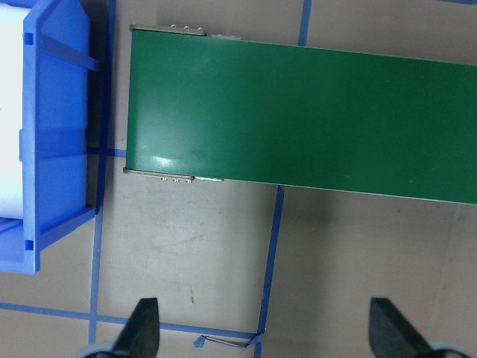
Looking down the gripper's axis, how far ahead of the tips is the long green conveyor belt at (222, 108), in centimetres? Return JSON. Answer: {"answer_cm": 23.3}
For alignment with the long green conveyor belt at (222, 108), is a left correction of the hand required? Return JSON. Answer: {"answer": true}
